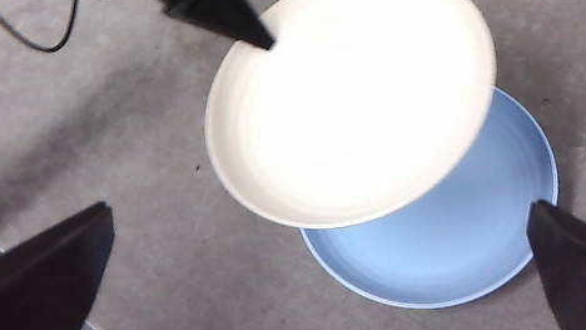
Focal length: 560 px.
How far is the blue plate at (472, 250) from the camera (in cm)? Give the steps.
Physical size ≈ 17.5 cm
Opposite edges: (354, 291), (550, 151)
Size in pixels = √((550 − 354)² + (291 − 151)²) = 241 px
Distance from the camera = focal length × physical size ÷ size in pixels = 560 × 17.5 ÷ 241 = 40.7 cm
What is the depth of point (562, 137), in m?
0.448
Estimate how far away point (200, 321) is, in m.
0.438
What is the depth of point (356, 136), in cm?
37.4
